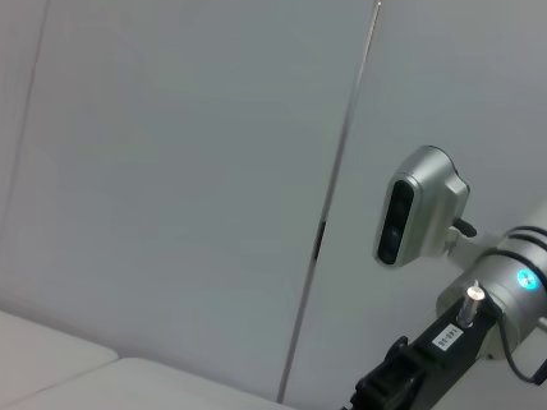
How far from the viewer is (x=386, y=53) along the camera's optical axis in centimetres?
77.0

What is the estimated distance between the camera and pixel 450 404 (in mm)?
761

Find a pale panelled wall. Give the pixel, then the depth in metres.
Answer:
(189, 92), 0.822 metres

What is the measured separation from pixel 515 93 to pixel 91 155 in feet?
1.45

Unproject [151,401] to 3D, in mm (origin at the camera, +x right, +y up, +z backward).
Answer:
(-113, -183, -719)

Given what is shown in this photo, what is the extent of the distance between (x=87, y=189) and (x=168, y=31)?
19.5cm

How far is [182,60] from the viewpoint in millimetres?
822

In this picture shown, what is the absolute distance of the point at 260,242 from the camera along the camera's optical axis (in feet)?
2.65

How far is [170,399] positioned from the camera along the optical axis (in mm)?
736

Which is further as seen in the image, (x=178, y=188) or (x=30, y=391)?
(x=178, y=188)

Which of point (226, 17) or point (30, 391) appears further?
point (226, 17)

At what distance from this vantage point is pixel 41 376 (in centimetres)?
71.3

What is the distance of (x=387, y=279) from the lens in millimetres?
775

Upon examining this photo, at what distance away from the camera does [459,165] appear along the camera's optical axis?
0.76m

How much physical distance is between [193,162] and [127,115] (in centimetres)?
9.2

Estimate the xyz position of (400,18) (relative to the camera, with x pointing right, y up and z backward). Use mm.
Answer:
(122, 181, -765)

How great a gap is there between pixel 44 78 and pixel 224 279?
0.30m
